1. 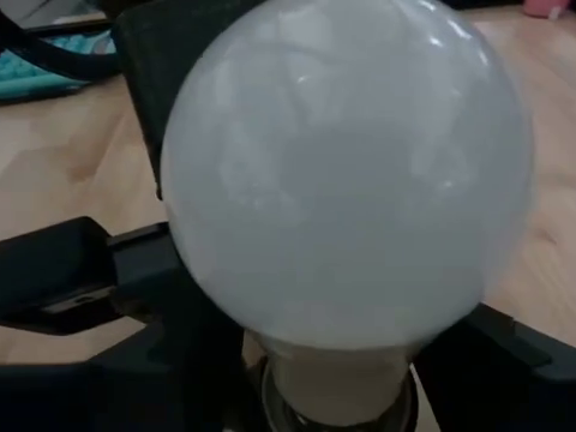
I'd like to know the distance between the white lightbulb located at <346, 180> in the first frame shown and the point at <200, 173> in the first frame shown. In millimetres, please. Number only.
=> 22
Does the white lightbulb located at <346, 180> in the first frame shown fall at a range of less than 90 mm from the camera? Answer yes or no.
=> yes
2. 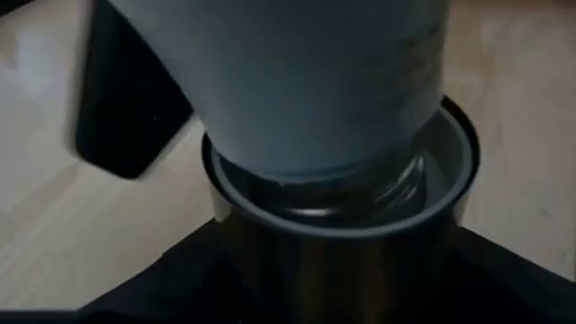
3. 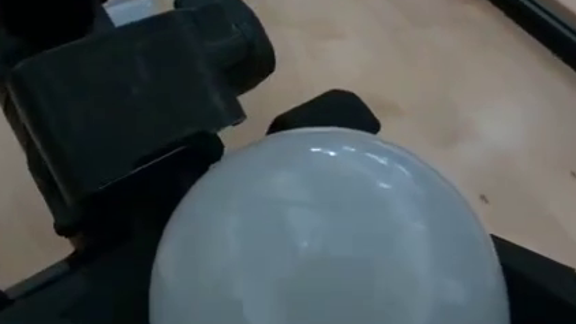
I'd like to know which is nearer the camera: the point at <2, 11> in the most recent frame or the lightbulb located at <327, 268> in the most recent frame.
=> lightbulb located at <327, 268> in the most recent frame
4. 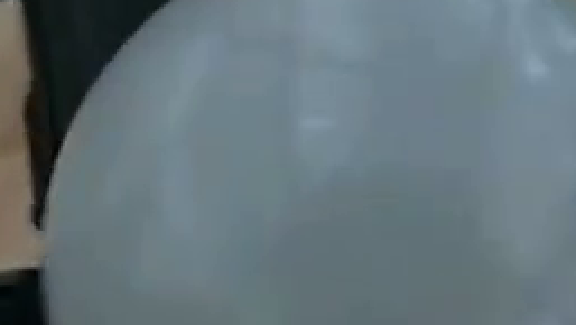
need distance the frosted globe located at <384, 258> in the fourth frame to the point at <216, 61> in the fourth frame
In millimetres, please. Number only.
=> 21
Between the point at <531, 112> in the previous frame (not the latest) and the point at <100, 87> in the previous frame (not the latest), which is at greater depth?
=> point at <531, 112> in the previous frame (not the latest)
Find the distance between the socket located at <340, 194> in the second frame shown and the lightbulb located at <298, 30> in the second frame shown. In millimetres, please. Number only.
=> 26
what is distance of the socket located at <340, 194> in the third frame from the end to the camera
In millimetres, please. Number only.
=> 62
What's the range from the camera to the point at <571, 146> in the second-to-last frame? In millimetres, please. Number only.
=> 312
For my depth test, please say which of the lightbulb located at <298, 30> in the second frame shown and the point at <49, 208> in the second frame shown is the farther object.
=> point at <49, 208> in the second frame shown
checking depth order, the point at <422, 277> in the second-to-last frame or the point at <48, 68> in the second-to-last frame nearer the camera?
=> point at <422, 277> in the second-to-last frame
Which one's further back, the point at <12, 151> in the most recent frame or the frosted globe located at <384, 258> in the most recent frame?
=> point at <12, 151> in the most recent frame
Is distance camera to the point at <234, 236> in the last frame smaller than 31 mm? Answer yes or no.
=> no
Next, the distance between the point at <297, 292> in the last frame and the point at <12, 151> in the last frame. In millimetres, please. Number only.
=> 328
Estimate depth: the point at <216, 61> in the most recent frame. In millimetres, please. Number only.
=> 60
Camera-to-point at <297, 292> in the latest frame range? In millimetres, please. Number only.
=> 56
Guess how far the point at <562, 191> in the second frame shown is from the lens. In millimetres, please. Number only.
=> 159
